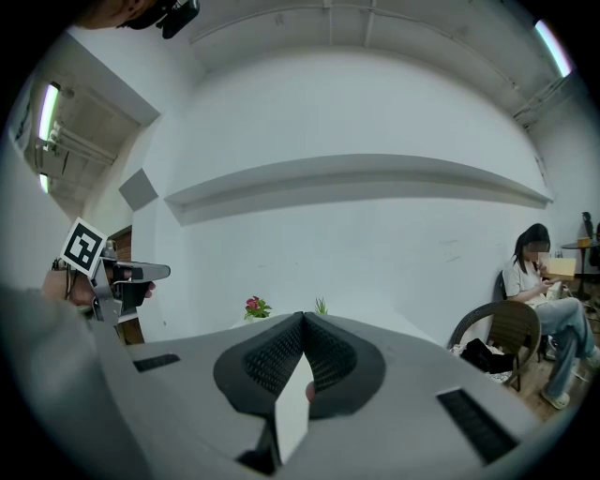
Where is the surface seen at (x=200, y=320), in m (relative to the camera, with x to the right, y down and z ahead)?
(-0.666, 0.511, 0.728)

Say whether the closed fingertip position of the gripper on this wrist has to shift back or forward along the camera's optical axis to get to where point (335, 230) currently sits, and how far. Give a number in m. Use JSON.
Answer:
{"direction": "forward", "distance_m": 0.570}

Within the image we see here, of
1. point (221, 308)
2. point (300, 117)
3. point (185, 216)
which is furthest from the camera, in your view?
point (185, 216)

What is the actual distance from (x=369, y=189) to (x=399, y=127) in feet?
1.267

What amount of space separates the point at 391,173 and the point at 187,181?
1.132 metres

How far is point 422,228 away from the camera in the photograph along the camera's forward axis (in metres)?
0.631

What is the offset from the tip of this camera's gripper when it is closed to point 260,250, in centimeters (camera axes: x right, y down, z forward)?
(-21.3, -0.5, 60.1)

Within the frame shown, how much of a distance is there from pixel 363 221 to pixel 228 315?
90.0cm

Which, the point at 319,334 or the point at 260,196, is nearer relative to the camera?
the point at 319,334

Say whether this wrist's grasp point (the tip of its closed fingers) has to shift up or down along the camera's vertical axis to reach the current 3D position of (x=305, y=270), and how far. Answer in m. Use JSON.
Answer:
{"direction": "down", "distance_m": 0.089}

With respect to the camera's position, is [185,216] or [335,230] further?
[185,216]

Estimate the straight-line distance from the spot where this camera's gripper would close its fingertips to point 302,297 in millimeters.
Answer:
610

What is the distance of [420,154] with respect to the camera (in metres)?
0.503

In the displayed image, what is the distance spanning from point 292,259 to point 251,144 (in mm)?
603

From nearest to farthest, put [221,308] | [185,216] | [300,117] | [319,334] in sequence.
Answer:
1. [319,334]
2. [300,117]
3. [221,308]
4. [185,216]

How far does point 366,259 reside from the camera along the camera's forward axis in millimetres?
654

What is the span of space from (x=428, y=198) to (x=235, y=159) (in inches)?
41.62

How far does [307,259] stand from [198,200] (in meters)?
0.783

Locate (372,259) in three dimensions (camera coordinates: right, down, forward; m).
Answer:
(0.341, 0.087, 0.650)

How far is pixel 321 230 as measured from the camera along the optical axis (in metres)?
0.683

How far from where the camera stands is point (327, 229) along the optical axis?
681 millimetres

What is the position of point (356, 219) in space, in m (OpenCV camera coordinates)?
(0.265, -0.106, 0.670)

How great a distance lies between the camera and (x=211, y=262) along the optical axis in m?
0.735

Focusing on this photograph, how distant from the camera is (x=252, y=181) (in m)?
0.688

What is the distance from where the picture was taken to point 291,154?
0.563 meters

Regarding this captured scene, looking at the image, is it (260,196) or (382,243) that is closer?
(382,243)

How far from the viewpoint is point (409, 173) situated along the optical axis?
0.654 meters
